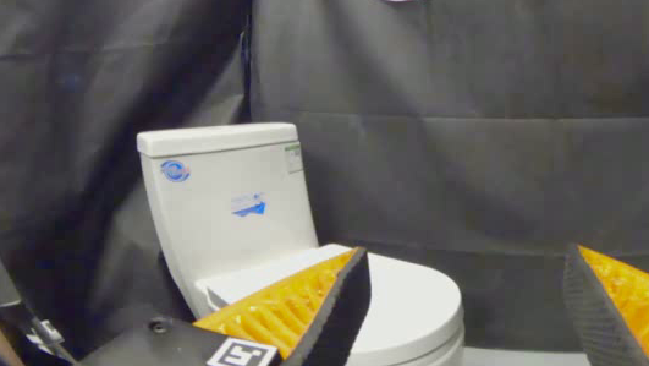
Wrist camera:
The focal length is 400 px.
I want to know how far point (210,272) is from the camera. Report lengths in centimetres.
77.7 cm
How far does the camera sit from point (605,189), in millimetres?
741 mm
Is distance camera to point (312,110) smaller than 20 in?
No
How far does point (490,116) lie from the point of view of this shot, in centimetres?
84.1 cm
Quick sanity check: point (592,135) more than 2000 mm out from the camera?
No
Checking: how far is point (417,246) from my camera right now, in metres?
1.037 m
